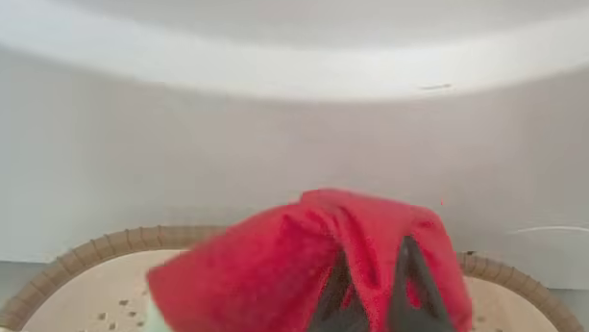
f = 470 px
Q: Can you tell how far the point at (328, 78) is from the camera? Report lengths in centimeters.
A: 18.6 centimeters
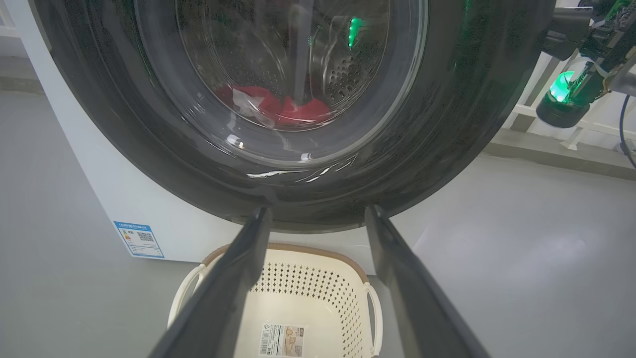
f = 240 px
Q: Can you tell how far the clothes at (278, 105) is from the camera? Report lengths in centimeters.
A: 38.6 centimeters
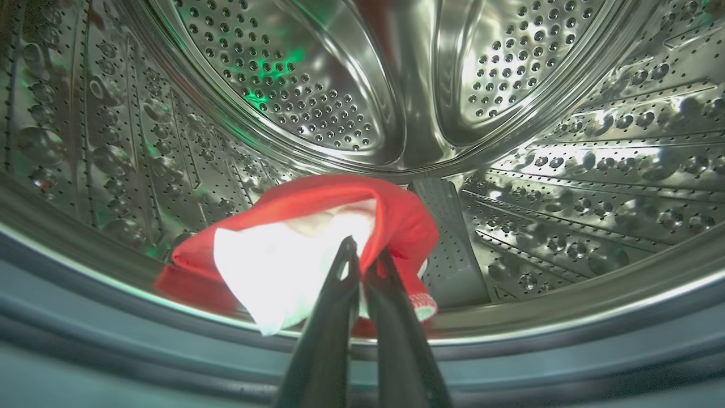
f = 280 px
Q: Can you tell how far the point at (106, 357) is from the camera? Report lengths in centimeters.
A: 10.2 centimeters
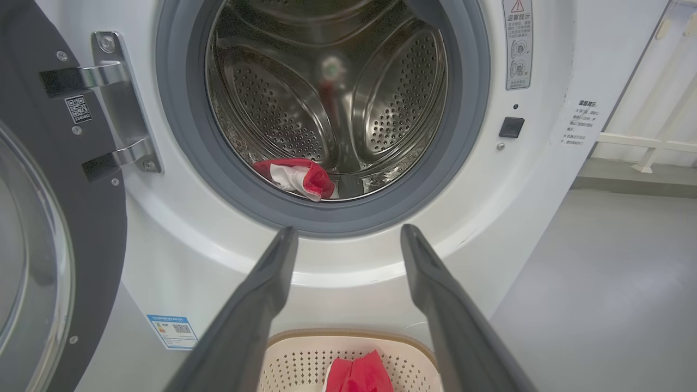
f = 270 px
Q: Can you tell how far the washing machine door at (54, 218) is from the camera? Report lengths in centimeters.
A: 19.2 centimeters
